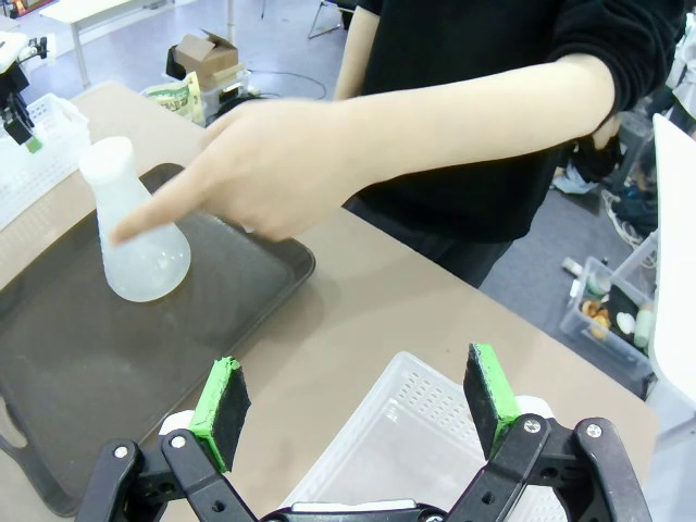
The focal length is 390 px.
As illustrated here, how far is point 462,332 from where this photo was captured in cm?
42.4

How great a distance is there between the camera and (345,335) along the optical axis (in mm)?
409

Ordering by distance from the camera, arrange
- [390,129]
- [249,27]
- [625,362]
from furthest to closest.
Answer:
1. [249,27]
2. [625,362]
3. [390,129]

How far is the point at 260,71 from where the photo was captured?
2.43 meters

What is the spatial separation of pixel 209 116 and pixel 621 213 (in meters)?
2.42

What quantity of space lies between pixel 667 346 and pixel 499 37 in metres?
0.48

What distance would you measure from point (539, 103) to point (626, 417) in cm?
37.8

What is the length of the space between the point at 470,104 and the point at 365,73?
312 millimetres

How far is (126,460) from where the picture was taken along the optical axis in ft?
0.28

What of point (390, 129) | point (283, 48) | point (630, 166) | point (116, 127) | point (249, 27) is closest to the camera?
point (390, 129)

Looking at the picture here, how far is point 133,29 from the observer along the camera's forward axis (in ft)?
9.61

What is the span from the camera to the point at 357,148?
0.756 feet

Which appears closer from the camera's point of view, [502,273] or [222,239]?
[222,239]

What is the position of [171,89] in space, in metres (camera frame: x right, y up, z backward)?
(-0.845, 0.862, -1.618)

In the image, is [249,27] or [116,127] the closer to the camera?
[116,127]

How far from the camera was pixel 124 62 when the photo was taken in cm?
245.5

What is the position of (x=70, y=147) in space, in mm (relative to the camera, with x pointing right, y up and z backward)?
(-428, 189, -480)

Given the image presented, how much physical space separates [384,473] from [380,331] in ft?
0.49

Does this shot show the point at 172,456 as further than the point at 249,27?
No

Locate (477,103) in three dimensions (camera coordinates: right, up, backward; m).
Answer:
(0.089, 0.114, -0.245)

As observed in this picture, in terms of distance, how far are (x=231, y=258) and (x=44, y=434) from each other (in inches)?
11.72

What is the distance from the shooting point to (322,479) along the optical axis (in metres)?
0.30

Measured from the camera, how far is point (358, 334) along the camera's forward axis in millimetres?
411
